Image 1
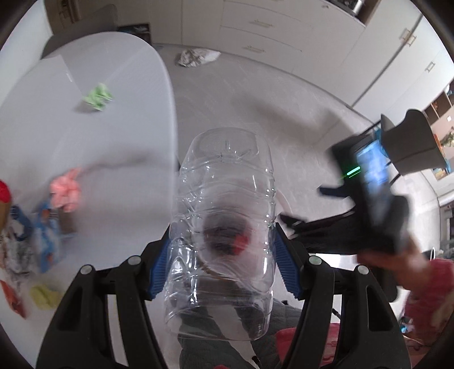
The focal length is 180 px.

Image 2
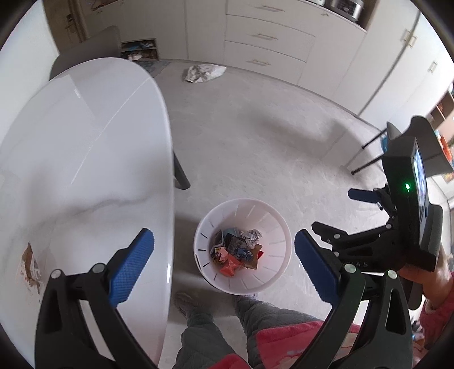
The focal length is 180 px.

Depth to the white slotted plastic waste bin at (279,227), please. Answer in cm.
46.2 cm
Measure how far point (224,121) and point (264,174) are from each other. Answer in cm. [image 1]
106.5 cm
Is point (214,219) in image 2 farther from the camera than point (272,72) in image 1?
Nope
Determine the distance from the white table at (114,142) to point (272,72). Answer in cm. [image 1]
174.7 cm
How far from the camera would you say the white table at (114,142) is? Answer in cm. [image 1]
17.6 cm
